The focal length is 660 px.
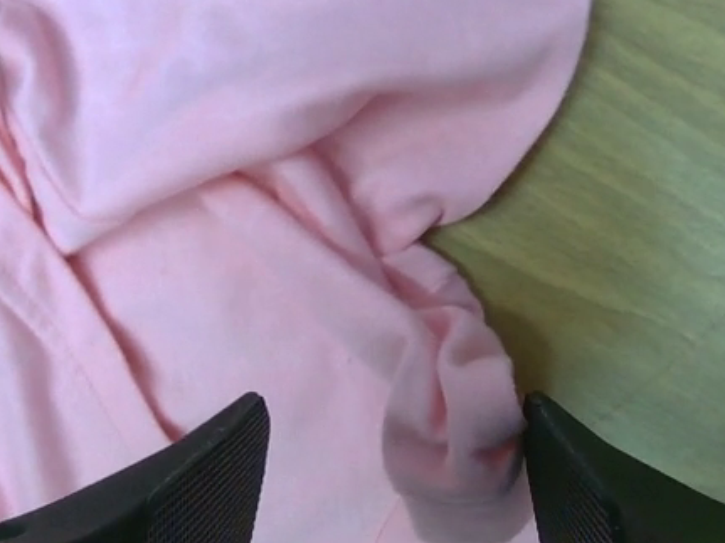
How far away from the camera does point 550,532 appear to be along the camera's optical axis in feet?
0.372

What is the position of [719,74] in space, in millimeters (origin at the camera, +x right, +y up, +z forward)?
(88, 49, 159)

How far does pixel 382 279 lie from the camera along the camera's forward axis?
183 mm

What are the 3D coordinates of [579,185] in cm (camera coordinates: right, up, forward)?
(5.8, 2.3, 17.3)

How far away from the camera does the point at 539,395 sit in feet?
0.480

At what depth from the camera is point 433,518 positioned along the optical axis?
0.150 m

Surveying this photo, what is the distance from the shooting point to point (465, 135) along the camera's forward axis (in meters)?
0.176

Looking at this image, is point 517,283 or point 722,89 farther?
point 517,283

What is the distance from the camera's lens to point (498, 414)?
144 millimetres

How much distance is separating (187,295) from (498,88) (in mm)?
115

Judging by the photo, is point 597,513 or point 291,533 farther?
point 291,533

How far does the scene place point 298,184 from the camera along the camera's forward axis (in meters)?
0.182

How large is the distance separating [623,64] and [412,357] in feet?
0.298

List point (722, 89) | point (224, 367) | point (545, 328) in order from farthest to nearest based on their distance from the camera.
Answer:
point (224, 367) → point (545, 328) → point (722, 89)

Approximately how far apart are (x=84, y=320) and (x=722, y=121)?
0.647 feet

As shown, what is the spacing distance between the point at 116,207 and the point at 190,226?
0.022 meters

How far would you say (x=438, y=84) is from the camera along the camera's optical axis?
167 mm

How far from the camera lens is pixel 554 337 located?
18.2cm

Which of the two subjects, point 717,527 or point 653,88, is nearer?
point 717,527

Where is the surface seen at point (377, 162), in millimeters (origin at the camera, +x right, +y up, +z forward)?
(5, 30, 188)

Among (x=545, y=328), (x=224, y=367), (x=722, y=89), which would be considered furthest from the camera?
(x=224, y=367)

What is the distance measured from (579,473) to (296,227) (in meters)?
0.115

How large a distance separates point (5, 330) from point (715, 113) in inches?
8.48
